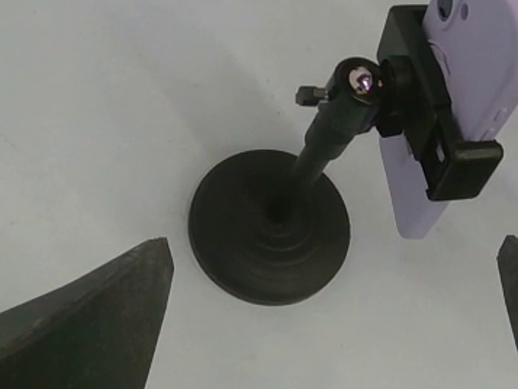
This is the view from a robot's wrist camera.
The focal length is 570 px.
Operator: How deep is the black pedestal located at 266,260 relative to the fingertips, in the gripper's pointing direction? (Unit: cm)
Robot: approx. 11.2cm
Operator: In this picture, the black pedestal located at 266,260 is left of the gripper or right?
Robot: left
